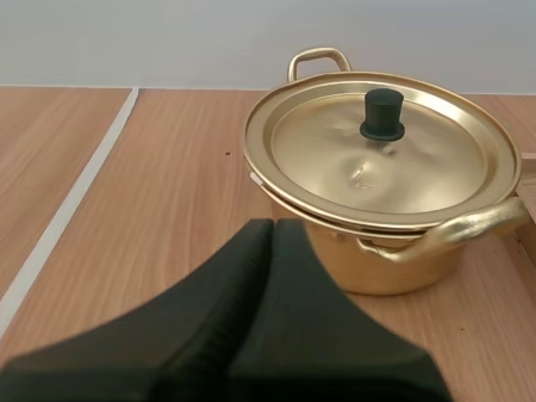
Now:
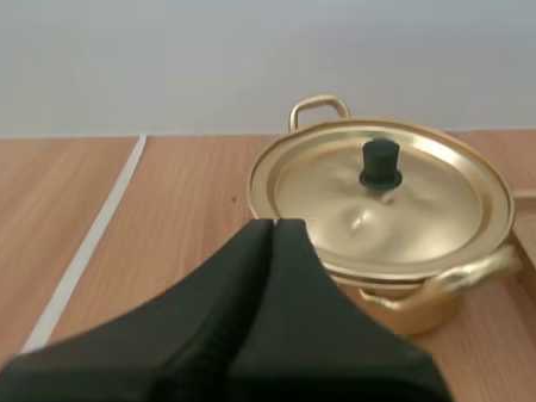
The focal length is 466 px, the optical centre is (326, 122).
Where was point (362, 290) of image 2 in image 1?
[360, 239]
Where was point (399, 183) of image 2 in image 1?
[401, 135]
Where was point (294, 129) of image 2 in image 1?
[293, 80]
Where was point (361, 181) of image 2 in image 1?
[362, 133]
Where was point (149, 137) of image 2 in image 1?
[142, 90]
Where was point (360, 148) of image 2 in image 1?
[361, 99]
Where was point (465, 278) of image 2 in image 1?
[469, 228]
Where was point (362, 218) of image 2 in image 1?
[362, 169]
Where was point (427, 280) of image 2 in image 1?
[428, 231]
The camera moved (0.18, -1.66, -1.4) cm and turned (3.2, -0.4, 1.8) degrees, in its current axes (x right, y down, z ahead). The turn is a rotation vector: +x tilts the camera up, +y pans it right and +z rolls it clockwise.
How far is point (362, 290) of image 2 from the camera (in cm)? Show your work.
Same point in image 1: (360, 239)
Lens distortion: small
Without the rotation = (360, 239) rotated by (-3.2, 0.4, -1.8) degrees = (368, 266)
Shift in y = 266 - 290 = -24 px
Pixels from centre = 266 - 122 = 144 px
Depth = (focal length * move down - pixels from centre * move ahead) / shift = (466 * (-1.66) - 144 * (-1.4)) / (-24) = (-773.56 - (-201.6)) / (-24) = -571.96 / (-24) = 23.8 cm
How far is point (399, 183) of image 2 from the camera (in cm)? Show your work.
Same point in image 1: (401, 135)
Lens distortion: small
Without the rotation = (401, 135) rotated by (-3.2, 0.4, -1.8) degrees = (405, 159)
Shift in y = 159 - 183 = -24 px
Pixels from centre = 159 - 122 = 37 px
Depth = (focal length * move down - pixels from centre * move ahead) / shift = (466 * (-1.66) - 37 * (-1.4)) / (-24) = (-773.56 - (-51.8)) / (-24) = -721.76 / (-24) = 30.1 cm
